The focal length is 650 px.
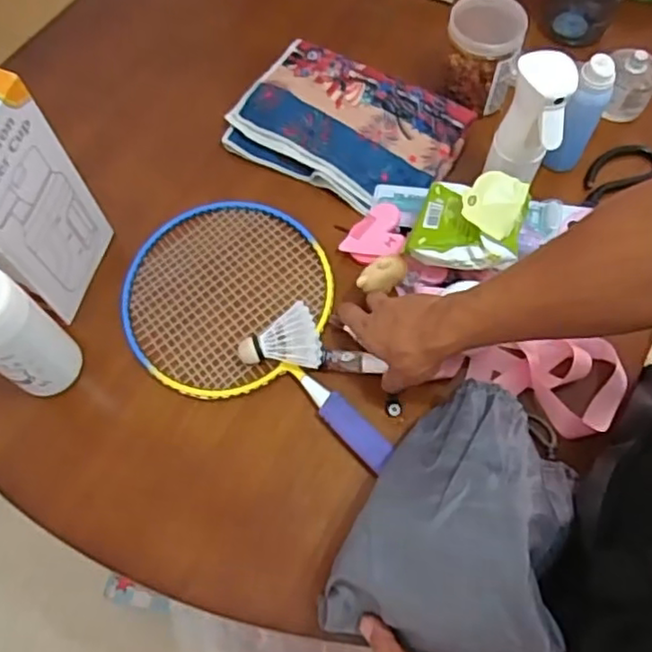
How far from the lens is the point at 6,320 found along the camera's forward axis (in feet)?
1.72

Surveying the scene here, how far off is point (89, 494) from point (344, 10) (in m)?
0.70

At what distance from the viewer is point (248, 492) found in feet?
2.02

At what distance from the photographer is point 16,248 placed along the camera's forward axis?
55.8 cm

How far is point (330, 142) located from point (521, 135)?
9.02 inches

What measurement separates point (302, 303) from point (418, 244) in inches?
5.19

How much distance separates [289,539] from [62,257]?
0.34 metres

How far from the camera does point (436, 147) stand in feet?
2.43

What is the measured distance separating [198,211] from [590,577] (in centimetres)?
52.1

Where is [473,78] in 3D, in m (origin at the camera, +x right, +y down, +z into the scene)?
(0.172, -0.290, 0.736)

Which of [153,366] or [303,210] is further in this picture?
[303,210]

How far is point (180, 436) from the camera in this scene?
0.65 m

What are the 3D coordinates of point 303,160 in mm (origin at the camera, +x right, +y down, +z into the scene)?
(-27, -194, 740)

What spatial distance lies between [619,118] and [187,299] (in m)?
0.56

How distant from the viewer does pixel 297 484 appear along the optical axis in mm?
622

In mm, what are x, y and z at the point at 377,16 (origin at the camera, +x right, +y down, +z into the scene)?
(72, -435, 875)

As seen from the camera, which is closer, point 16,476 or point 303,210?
point 16,476

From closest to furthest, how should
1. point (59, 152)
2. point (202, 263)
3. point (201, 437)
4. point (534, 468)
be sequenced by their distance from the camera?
point (534, 468) < point (59, 152) < point (201, 437) < point (202, 263)

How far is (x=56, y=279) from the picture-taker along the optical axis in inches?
24.99

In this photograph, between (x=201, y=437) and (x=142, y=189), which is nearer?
(x=201, y=437)

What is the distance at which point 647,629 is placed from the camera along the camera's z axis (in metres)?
0.40

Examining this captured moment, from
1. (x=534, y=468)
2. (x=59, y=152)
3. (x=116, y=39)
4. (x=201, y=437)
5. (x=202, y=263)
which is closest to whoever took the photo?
(x=534, y=468)

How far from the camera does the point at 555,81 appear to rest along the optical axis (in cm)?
55.9
